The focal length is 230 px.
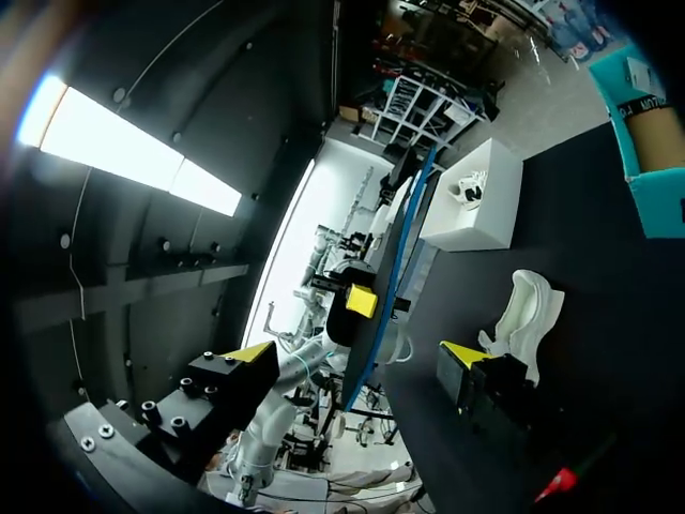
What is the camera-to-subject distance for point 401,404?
70.8cm

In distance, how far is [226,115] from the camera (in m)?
2.174

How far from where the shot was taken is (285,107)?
11.530 feet

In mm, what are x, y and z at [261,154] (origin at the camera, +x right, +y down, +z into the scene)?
(-1903, -2135, 3751)

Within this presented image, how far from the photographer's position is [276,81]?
106.03 inches

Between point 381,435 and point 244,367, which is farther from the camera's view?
point 381,435

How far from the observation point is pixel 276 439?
0.415m

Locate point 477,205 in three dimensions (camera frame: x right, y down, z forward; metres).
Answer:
(0.445, -0.218, 0.736)

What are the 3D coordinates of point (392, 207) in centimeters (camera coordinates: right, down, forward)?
(27.5, -46.1, 178.9)

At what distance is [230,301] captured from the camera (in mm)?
4654

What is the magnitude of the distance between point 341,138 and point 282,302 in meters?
3.972

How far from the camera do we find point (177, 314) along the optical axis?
2824 mm

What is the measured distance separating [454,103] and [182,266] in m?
4.449

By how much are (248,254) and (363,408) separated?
392.0cm

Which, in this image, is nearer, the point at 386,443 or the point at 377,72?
the point at 386,443

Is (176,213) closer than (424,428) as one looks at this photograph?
No

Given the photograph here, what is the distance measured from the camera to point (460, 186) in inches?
28.28

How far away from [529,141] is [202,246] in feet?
15.214

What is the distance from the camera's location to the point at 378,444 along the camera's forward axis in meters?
1.916

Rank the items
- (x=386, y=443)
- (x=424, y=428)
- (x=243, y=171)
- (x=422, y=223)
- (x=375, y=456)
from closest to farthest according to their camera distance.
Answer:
(x=424, y=428) → (x=422, y=223) → (x=386, y=443) → (x=375, y=456) → (x=243, y=171)

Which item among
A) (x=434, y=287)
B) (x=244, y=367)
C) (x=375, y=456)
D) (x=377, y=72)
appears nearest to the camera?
(x=244, y=367)

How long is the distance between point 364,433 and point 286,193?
15.494ft

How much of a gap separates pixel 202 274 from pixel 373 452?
3.335 m
